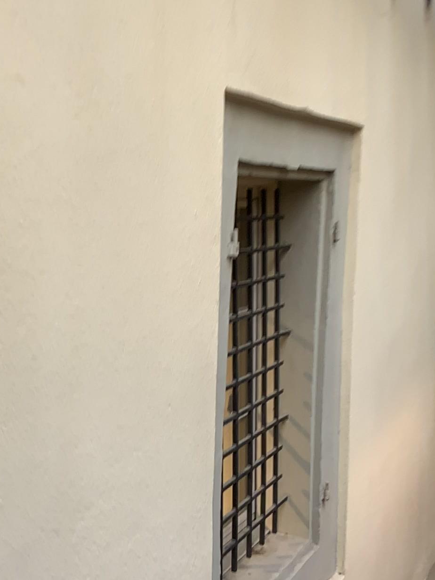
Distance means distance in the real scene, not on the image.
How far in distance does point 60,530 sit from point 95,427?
19 centimetres

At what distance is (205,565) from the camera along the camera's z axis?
1879mm

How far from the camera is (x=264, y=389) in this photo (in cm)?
264

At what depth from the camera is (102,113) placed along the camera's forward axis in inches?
52.8

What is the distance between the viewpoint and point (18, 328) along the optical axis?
1.18 m

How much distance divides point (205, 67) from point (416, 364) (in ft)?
8.54

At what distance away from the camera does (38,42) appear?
1.17m

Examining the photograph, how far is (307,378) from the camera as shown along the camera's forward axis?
288 cm

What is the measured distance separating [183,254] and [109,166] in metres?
0.34

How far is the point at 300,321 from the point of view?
2.83 m

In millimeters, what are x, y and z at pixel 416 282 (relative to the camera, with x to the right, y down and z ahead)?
(978, -35, 3768)

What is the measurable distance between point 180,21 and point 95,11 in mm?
313

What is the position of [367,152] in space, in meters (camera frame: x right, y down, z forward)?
(0.57, -0.52, 2.89)

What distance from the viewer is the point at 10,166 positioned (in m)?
1.13

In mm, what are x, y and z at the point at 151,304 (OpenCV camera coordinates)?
(-136, 29, 1557)

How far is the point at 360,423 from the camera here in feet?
10.2
